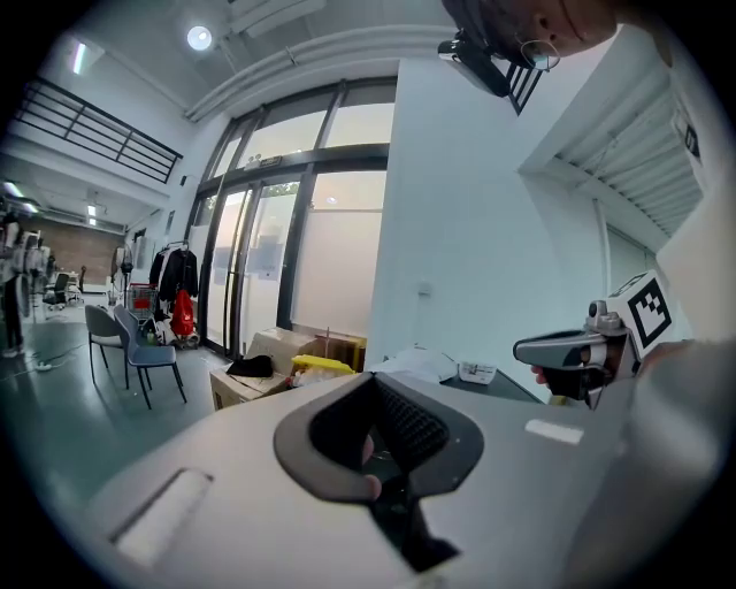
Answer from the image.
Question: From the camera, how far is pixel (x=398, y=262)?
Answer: around 122.9 centimetres

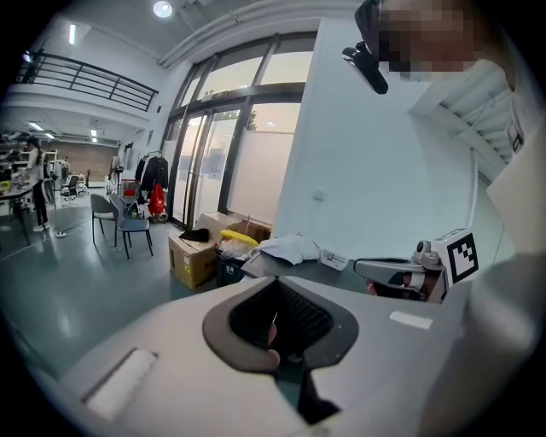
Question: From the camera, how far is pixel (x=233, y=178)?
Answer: around 181.2 centimetres

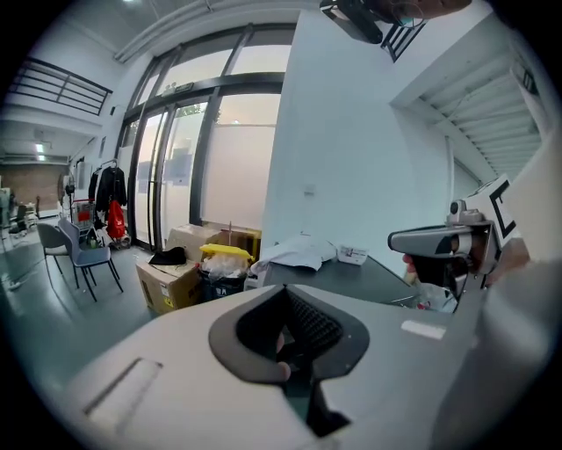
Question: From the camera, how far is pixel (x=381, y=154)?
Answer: around 102.2 centimetres

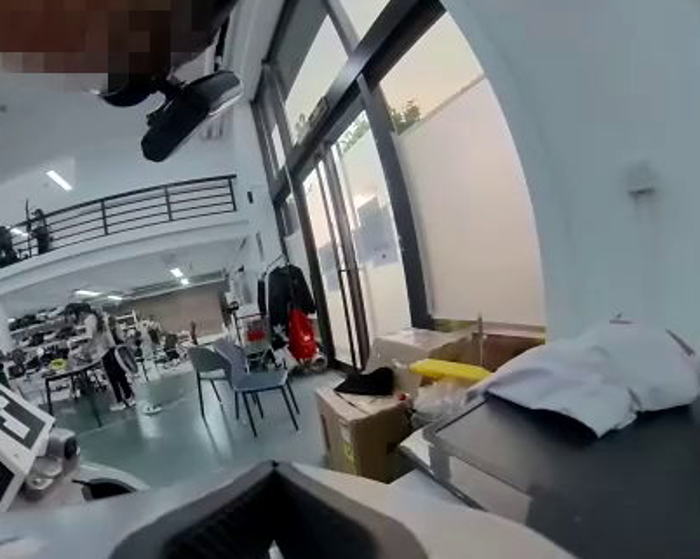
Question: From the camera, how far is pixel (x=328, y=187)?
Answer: around 253.1 centimetres

